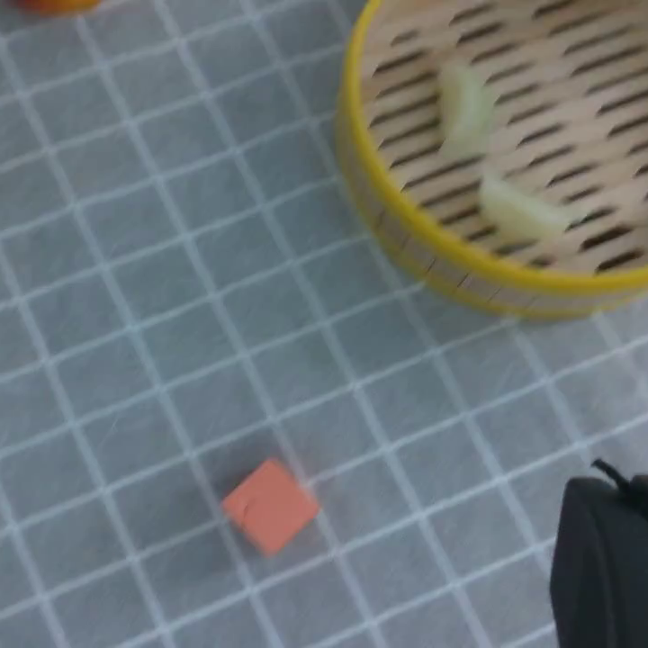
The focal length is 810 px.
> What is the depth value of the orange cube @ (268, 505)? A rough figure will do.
Roughly 41 centimetres.
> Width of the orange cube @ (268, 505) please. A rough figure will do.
Around 4 centimetres across.
